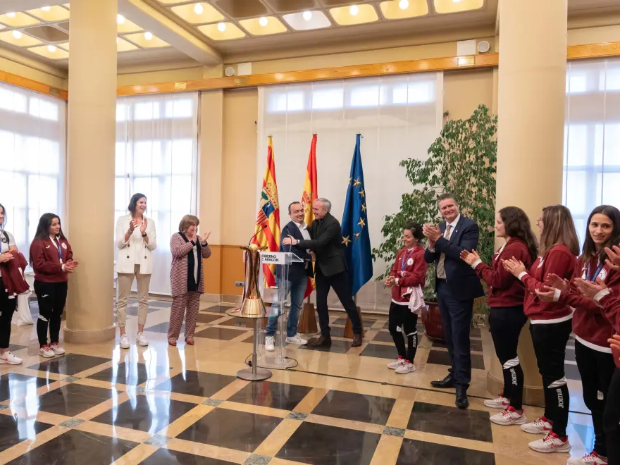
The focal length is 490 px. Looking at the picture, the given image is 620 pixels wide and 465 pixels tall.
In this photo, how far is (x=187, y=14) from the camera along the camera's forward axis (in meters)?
6.76

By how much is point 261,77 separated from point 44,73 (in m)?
4.10

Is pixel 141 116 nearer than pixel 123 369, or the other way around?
pixel 123 369

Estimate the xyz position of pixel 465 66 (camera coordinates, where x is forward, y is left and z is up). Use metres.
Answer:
(6.89, -2.16, 2.31)

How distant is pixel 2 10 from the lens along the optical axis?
20.5 feet

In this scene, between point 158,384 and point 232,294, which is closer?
point 158,384

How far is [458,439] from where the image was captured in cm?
313

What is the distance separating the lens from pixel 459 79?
23.1 feet

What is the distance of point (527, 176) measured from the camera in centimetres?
372

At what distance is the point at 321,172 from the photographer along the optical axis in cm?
748

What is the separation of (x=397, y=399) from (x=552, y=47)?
2906 mm

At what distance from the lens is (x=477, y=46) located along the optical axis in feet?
22.8

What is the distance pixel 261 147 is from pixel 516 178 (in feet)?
15.8

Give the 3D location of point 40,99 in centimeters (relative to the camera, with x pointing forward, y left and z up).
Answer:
(848, 473, 233)

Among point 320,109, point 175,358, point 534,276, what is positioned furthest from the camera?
point 320,109

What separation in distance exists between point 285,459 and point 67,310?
3658mm

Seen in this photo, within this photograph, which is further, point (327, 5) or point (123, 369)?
point (327, 5)

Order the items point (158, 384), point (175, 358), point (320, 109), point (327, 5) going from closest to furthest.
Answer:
point (158, 384), point (175, 358), point (327, 5), point (320, 109)

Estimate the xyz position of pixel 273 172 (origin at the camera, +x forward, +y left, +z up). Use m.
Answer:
(6.71, 0.50, 0.83)

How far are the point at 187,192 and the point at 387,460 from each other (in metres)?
6.34

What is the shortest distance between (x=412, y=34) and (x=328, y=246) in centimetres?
380

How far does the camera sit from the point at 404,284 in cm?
431

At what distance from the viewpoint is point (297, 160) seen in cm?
768
